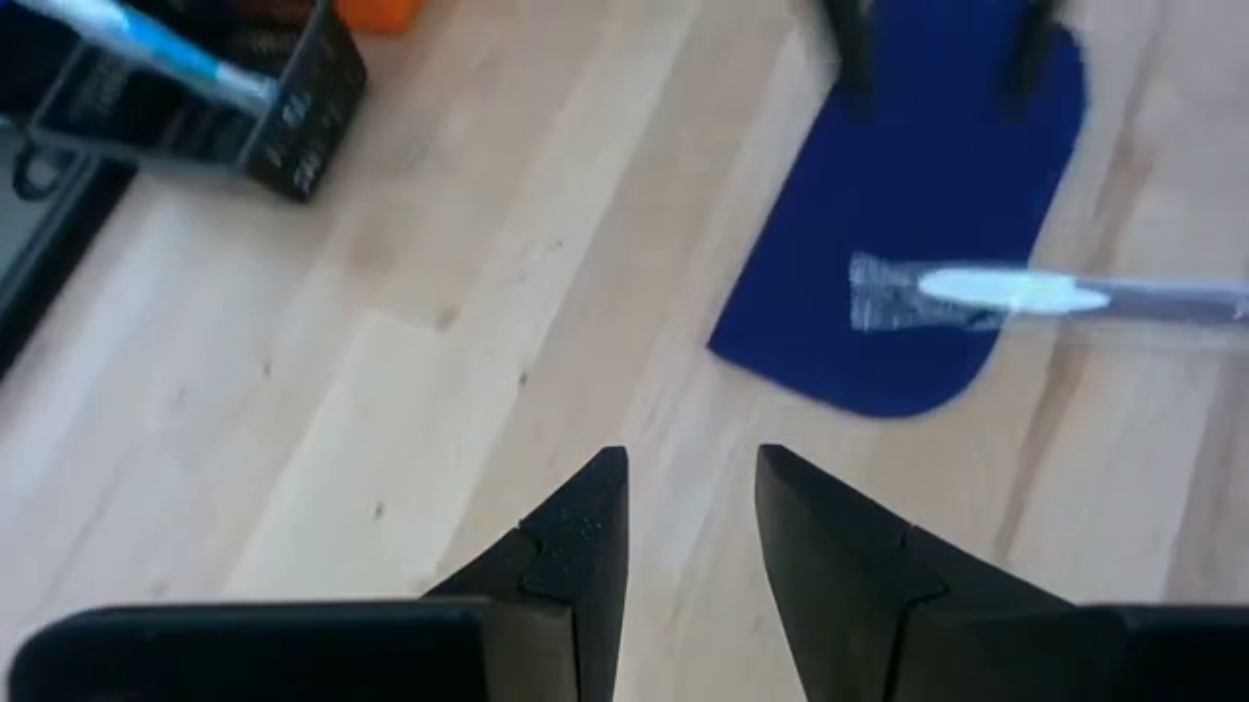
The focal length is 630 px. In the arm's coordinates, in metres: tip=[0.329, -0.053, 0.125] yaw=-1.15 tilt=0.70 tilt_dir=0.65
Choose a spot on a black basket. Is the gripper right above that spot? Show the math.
Black basket: pixel (120, 110)
Going straight down, the gripper lands at: (728, 524)
Error right in the picture ≈ -0.328 m
Error up in the picture ≈ 0.230 m
Picture right, in the arm's axes = (cos(yaw), sin(yaw)) = (cos(-1.15), sin(-1.15)) = (0.408, -0.913)
Picture up, in the arm's axes = (-sin(yaw), cos(yaw)) = (0.913, 0.408)
Move = error right × picture right + error up × picture up = -0.328 × (0.408, -0.913) + 0.230 × (0.913, 0.408) = (0.076, 0.393) m
Goal = tip + move = (0.329, -0.053) + (0.076, 0.393) = (0.405, 0.340) m
Distance to move = √(0.076² + 0.393²) = 0.400 m
Lined up (within 0.02 m)? 0.400 ≥ 0.02, so no
